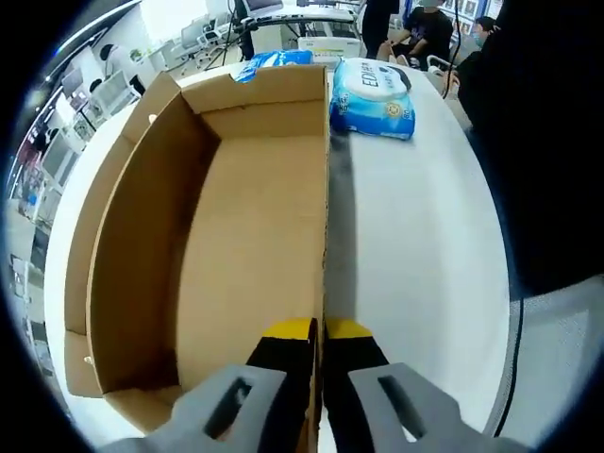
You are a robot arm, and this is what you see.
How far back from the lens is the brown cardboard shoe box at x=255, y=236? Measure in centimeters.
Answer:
16.7 cm
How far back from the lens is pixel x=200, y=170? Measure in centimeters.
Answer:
19.6 cm
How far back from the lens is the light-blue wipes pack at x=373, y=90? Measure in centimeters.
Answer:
16.6 cm
